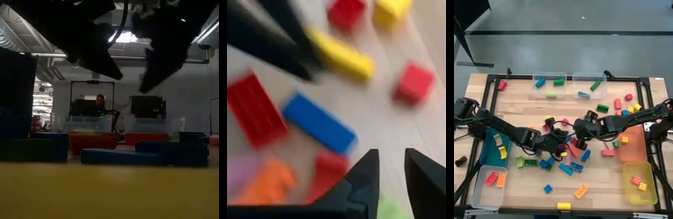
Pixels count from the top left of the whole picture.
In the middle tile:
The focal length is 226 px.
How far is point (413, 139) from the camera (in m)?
0.226
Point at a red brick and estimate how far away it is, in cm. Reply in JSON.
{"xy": [255, 109], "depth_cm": 19.2}
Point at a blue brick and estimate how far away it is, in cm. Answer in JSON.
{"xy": [318, 123], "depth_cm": 20.4}
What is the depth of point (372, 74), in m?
0.238
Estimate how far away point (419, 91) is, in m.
0.207
